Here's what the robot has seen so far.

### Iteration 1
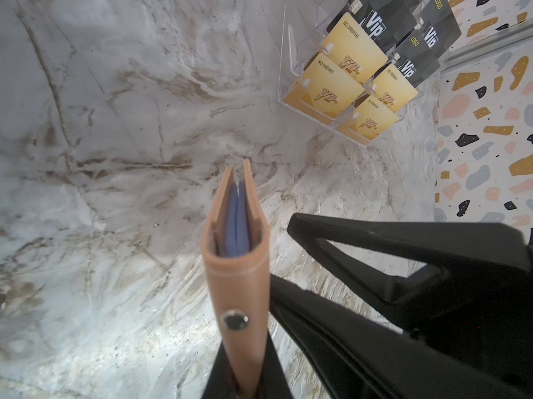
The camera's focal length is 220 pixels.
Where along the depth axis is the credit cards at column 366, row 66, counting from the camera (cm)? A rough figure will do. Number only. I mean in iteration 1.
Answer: 27
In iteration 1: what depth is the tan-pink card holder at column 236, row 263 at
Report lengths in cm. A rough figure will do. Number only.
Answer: 5

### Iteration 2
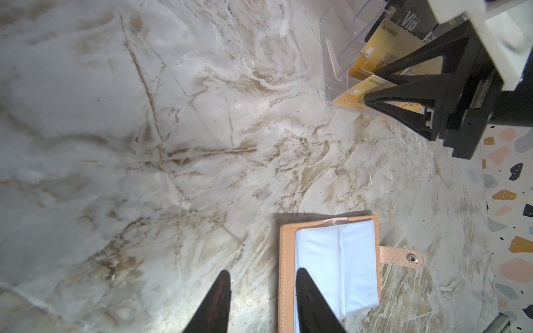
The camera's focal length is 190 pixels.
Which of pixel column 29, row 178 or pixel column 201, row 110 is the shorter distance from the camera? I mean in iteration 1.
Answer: pixel column 29, row 178
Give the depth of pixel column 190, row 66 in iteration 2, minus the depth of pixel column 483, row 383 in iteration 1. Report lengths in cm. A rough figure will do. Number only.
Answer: 10
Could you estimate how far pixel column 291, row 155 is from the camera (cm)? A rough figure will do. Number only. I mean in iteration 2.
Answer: 20
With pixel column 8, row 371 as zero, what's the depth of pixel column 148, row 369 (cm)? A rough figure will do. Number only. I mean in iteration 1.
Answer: 5
